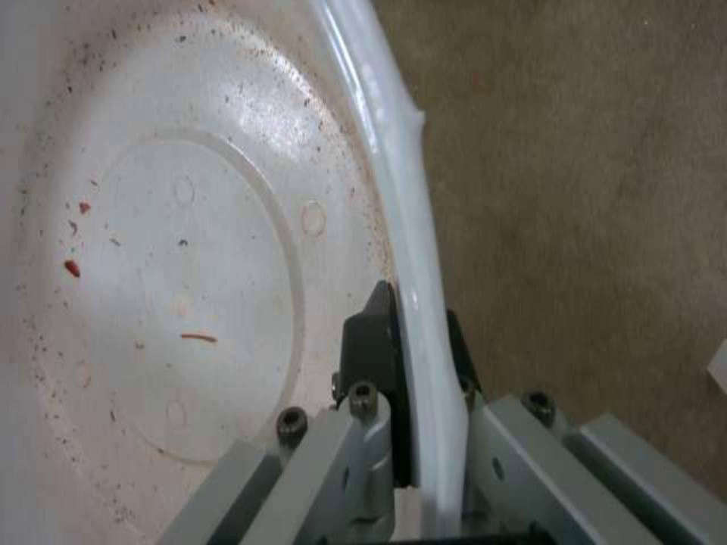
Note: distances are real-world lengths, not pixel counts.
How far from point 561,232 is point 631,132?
15.4 centimetres

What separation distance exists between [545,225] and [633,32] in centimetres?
25.0

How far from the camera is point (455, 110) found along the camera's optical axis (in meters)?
0.67

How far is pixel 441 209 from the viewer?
713 mm

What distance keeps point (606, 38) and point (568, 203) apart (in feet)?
0.65

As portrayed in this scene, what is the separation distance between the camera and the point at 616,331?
64.8 cm

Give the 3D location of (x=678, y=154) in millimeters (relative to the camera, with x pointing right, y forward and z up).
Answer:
(487, 576, 141)

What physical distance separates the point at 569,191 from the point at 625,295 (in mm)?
164

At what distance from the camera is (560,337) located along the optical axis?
684 millimetres

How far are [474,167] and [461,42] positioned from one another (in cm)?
16.3

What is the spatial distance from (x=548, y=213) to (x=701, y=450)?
39.7 centimetres

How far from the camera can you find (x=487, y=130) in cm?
66.1

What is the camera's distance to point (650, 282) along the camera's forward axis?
2.020 feet

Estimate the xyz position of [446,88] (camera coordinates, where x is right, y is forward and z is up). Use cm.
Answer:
(14.8, 66.9, 25.0)

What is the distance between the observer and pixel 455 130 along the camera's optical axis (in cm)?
67.7

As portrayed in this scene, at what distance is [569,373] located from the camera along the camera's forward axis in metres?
0.68

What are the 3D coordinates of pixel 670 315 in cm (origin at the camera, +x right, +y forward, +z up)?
(50.7, 61.4, -5.0)

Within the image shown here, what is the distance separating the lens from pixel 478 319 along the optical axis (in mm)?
730
